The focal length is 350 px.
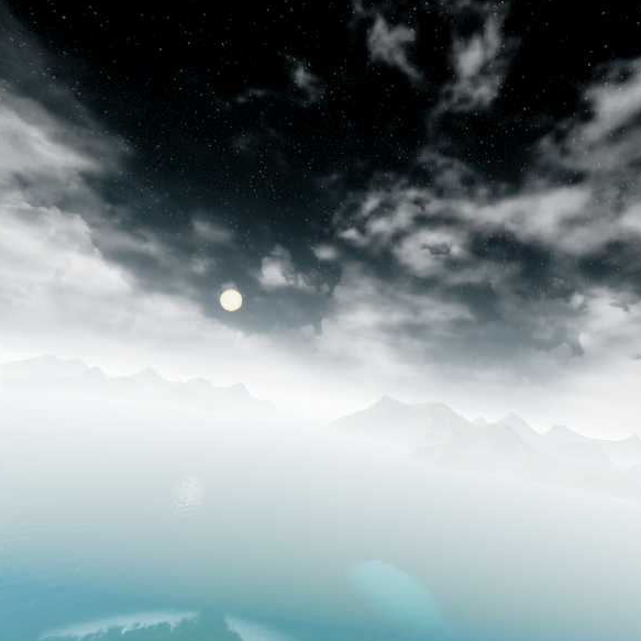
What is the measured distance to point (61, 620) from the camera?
6619 cm

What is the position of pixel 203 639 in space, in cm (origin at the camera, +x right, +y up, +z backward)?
(-2084, -5809, -6553)

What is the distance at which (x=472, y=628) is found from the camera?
76714 millimetres

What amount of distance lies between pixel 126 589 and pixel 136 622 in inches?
415

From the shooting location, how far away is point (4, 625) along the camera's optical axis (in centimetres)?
6251

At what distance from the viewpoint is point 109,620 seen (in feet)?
220

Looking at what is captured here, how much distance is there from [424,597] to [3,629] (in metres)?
79.5

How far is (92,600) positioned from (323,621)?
4764cm

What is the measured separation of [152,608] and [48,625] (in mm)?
16582

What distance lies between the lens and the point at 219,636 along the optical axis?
221ft

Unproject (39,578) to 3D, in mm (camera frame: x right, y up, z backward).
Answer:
(-58152, -53996, -75806)

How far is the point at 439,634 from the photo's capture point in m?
70.0

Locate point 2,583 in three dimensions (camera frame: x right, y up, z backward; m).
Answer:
(-63.00, -52.66, -72.91)

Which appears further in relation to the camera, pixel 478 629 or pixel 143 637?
pixel 478 629

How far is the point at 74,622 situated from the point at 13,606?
12027 millimetres

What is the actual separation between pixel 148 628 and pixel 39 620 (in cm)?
1901

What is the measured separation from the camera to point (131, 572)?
270 feet

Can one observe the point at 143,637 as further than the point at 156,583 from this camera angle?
No

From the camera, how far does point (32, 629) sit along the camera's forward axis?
63.1 m

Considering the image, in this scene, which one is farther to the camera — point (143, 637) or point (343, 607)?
point (343, 607)

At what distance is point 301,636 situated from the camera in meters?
70.8
